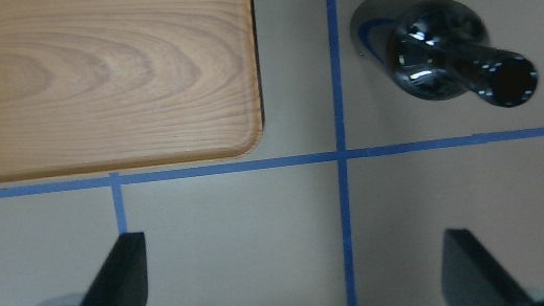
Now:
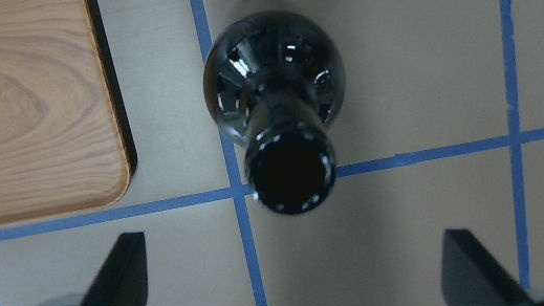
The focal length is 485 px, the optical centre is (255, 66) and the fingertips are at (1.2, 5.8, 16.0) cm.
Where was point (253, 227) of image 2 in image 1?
[349, 188]
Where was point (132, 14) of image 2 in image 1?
[279, 3]
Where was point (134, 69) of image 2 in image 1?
[273, 48]
